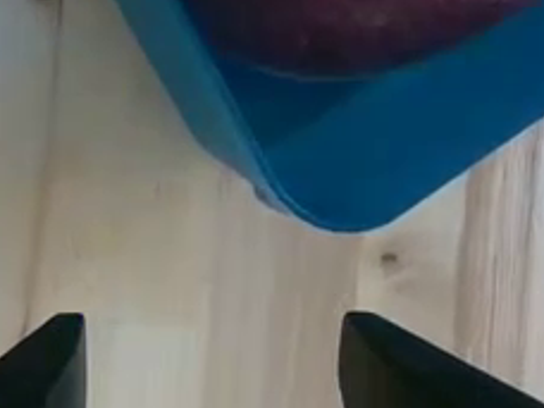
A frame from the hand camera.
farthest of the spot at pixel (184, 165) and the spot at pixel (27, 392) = spot at pixel (184, 165)
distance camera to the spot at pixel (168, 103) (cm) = 20.4
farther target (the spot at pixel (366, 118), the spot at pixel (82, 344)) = spot at pixel (366, 118)
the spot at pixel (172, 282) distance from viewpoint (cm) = 20.9
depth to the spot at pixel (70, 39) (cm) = 19.4
